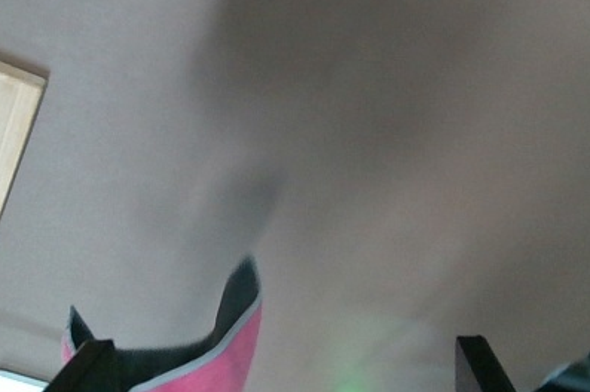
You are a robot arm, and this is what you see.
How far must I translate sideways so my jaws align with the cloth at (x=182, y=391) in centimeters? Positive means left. 6.8
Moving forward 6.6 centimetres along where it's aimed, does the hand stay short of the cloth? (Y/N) Y
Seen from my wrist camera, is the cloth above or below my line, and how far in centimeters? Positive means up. -10.1
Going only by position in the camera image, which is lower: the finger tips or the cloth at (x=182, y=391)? the cloth at (x=182, y=391)
